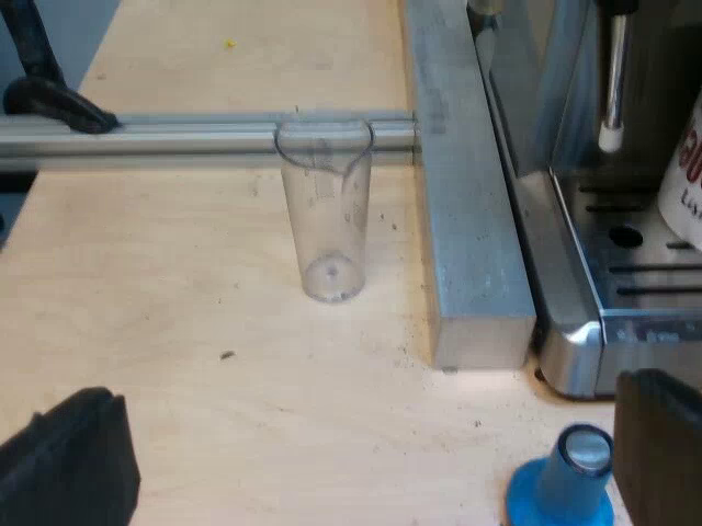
Comparing the mug at pixel 683,181 and pixel 273,194, the more distant object is pixel 273,194.
Comparing the espresso machine at pixel 576,340 and pixel 535,68, the more distant object is pixel 535,68.
Comparing pixel 93,457 and pixel 577,471, the more distant object is pixel 577,471.
Pixel 24,329 has a depth from the camera of 39.7 cm.
In camera coordinates, pixel 183,292 has a depth of 41.5 cm.
